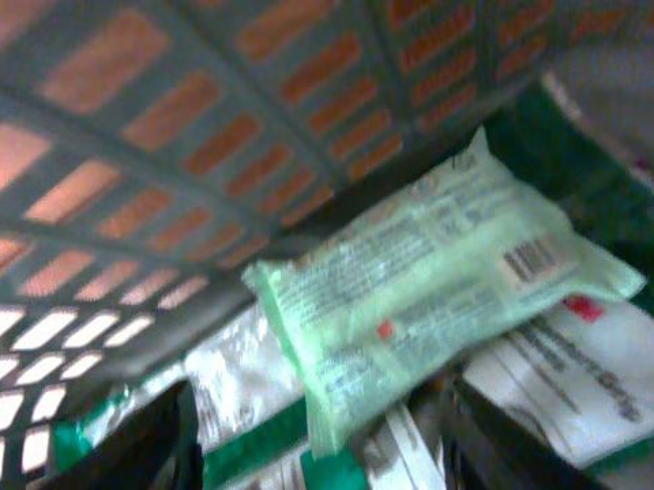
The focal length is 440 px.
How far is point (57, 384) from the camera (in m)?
0.224
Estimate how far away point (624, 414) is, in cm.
13.7
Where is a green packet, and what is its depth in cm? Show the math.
Pixel: (463, 256)
Edges: (284, 354), (560, 210)
Apparent span = sqrt((560 - 284)**2 + (354 - 210)**2) = 311 px
Actual span ~ 12.0 cm
Depth = focal length * actual span / apparent span = 440 * 12.0 / 311 = 17.0 cm
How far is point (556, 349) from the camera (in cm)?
15.5
